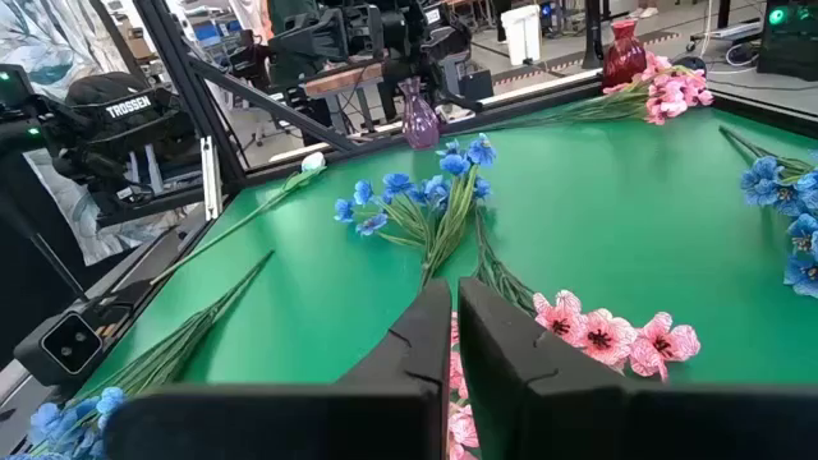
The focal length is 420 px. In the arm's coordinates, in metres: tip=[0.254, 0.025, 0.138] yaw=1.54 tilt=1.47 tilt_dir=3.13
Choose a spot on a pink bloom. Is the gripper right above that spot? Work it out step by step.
Pink bloom: at (662, 345)
Going straight down, the gripper lands: below the image
Gap right in the image ≈ 0.105 m
Gap up in the image ≈ 0.088 m
Image right, in the arm's axes = (cos(yaw), sin(yaw)) = (cos(1.54), sin(1.54)) = (0.031, 1.000)
Image up, in the arm's axes = (-sin(yaw), cos(yaw)) = (-1.000, 0.031)
Move = gap right × image right + gap up × image up = 0.105 × (0.031, 1.000) + 0.088 × (-1.000, 0.031) = (-0.085, 0.108) m
New position = tip + move = (0.254, 0.025) + (-0.085, 0.108) = (0.169, 0.133) m
Length of the move = √((-0.085)² + 0.108²) = 0.137 m
Lined up (within 0.02 m)? 0.137 ≥ 0.02, so no
